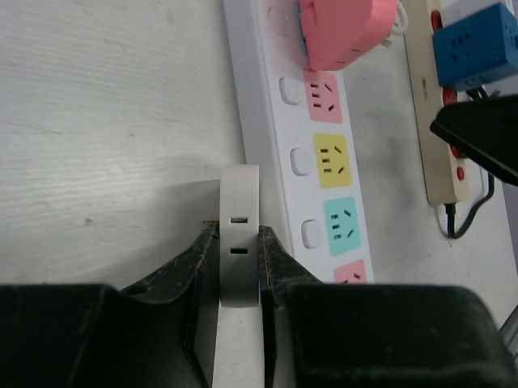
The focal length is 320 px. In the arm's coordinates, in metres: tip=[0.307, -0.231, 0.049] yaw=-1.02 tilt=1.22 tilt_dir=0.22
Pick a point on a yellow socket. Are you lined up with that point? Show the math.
Yellow socket: at (333, 160)
Where the gripper would land if it went straight down: (203, 237)
Error right in the picture ≈ 0.071 m
Error up in the picture ≈ 0.050 m
Picture right, in the arm's axes = (cos(yaw), sin(yaw)) = (cos(-1.02), sin(-1.02)) = (0.523, -0.852)
Picture up, in the arm's axes = (-sin(yaw), cos(yaw)) = (0.852, 0.523)
Move = error right × picture right + error up × picture up = 0.071 × (0.523, -0.852) + 0.050 × (0.852, 0.523) = (0.080, -0.034) m
Goal = tip + move = (0.307, -0.231) + (0.080, -0.034) = (0.387, -0.265) m
Distance to move = √(0.080² + (-0.034)²) = 0.087 m
Lined up (within 0.02 m)? 0.087 ≥ 0.02, so no
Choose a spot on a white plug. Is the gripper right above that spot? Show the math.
White plug: at (239, 194)
Where the gripper would land if it went straight down: (203, 237)
Error right in the picture ≈ -0.012 m, ignoring height (the point only appears right of the landing spot because of the viewpoint)
Error up in the picture ≈ 0.015 m
Picture right, in the arm's axes = (cos(yaw), sin(yaw)) = (cos(-1.02), sin(-1.02)) = (0.523, -0.852)
Picture up, in the arm's axes = (-sin(yaw), cos(yaw)) = (0.852, 0.523)
Move = error right × picture right + error up × picture up = -0.012 × (0.523, -0.852) + 0.015 × (0.852, 0.523) = (0.007, 0.018) m
Goal = tip + move = (0.307, -0.231) + (0.007, 0.018) = (0.314, -0.213) m
Distance to move = √(0.007² + 0.018²) = 0.019 m
Lined up (within 0.02 m)? 0.019 < 0.02, so yes
